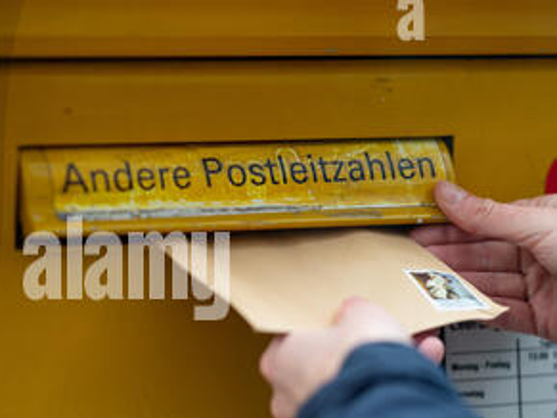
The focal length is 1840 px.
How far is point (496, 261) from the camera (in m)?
1.219
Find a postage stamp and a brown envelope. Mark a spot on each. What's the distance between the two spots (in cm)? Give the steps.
Postage stamp: pixel (445, 290), depth ≈ 106.9 cm
Brown envelope: pixel (337, 275), depth ≈ 106.6 cm
Gap across the image ≈ 6.3 cm
Depth gap = 106.9 − 106.6 = 0.3 cm
Total distance = √(gap across the image² + depth gap²) = √(6.3² + 0.3²) = 6.3 cm
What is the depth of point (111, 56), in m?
1.063
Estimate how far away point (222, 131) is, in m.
1.089
